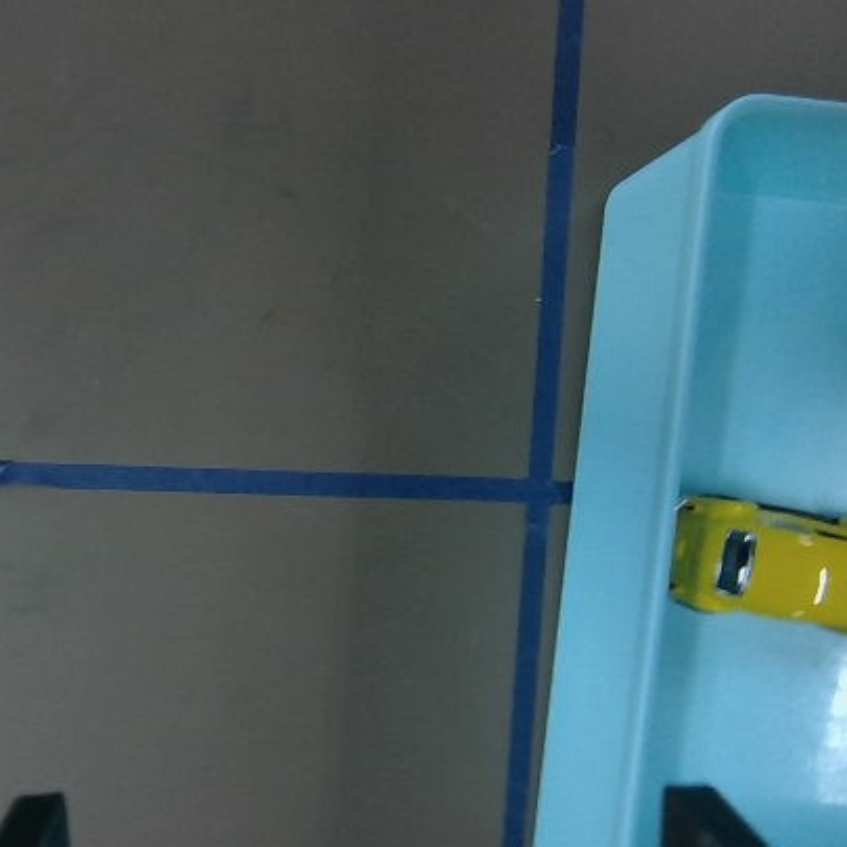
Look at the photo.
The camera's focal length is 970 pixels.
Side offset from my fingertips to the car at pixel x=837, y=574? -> 0.202 m to the right
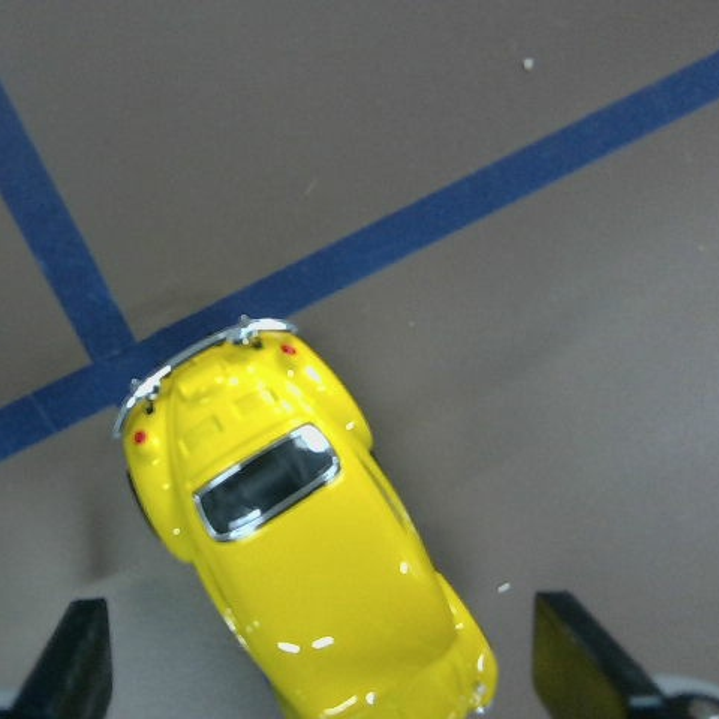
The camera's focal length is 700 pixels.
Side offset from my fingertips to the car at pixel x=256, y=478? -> 0.013 m to the left
